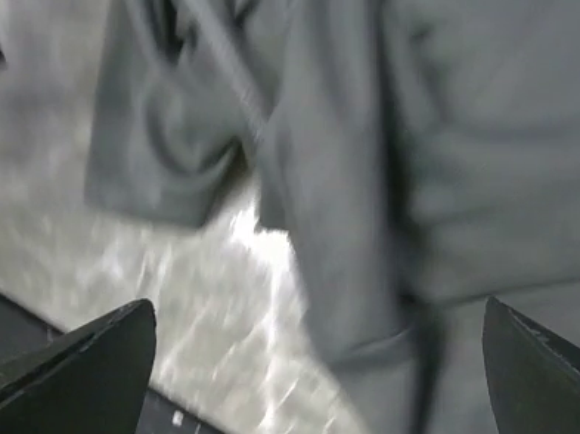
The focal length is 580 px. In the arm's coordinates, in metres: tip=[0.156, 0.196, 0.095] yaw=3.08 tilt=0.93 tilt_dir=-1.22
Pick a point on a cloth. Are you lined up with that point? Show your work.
Cloth: at (523, 99)
Spot straight below the gripper: (434, 282)
Offset right in the image ≈ 0.033 m
Offset up in the image ≈ 0.067 m
Image right, in the arm's axes = (cos(yaw), sin(yaw)) = (cos(3.08), sin(3.08)) = (-0.998, 0.062)
Image up, in the arm's axes = (-sin(yaw), cos(yaw)) = (-0.062, -0.998)
Move = offset right × image right + offset up × image up = 0.033 × (-0.998, 0.062) + 0.067 × (-0.062, -0.998) = (-0.037, -0.065) m
Goal = tip + move = (0.156, 0.196) + (-0.037, -0.065) = (0.119, 0.131) m
Length of the move = √((-0.037)² + (-0.065)²) = 0.075 m
Lined up (within 0.02 m)? 0.075 ≥ 0.02, so no
